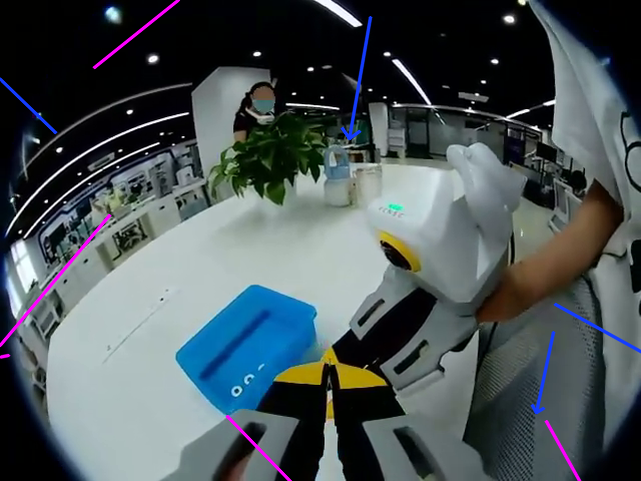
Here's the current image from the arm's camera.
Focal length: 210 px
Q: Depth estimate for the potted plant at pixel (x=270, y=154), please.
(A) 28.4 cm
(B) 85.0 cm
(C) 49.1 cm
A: (C) 49.1 cm
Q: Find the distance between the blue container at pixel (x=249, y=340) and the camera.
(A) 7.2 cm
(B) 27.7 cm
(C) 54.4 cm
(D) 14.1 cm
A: (B) 27.7 cm
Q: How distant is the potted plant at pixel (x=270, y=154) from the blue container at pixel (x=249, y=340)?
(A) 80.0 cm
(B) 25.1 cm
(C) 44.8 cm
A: (C) 44.8 cm
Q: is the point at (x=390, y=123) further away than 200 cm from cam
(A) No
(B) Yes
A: (B) Yes
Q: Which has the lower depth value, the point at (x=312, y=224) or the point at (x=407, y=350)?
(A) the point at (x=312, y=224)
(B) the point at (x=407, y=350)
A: (B) the point at (x=407, y=350)
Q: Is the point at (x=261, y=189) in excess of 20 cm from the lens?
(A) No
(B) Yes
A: (B) Yes
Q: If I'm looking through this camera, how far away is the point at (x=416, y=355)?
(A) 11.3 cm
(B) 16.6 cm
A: (A) 11.3 cm
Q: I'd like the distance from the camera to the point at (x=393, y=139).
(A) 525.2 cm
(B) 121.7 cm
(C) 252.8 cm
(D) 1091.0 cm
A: (A) 525.2 cm
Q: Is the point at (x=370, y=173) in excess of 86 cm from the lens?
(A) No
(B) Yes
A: (A) No
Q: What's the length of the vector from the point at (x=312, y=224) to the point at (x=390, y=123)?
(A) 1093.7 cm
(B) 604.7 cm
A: (B) 604.7 cm
